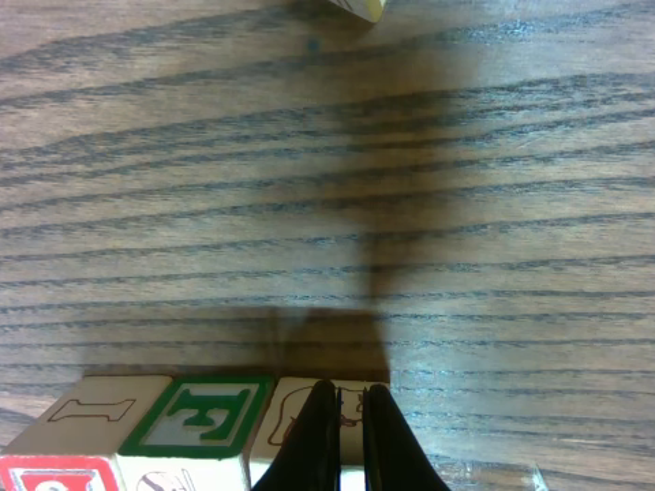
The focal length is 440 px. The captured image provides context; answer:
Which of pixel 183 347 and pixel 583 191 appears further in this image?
pixel 183 347

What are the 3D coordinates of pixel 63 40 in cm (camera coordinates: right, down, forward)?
(-5.9, -4.6, 10.4)

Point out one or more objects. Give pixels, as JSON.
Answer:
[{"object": "end cube", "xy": [284, 423]}]

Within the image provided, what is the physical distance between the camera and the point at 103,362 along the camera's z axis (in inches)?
5.31

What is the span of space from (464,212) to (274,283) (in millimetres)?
51

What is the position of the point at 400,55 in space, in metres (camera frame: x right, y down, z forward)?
(0.016, -0.041, 0.093)

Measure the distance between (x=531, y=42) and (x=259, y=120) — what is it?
6.1 cm

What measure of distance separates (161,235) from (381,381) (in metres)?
0.070

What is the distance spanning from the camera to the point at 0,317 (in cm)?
13.5

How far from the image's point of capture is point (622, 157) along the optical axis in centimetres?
9.2

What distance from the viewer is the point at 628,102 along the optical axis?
0.289ft

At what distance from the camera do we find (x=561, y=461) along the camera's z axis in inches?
4.79

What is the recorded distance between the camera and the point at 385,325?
4.55 inches

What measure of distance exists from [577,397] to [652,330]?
0.026 meters

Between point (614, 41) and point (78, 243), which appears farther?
point (78, 243)

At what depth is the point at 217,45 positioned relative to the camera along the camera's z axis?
9.9 cm

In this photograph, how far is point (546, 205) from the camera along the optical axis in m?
0.098

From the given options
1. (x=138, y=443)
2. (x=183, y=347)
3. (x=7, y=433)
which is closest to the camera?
(x=138, y=443)
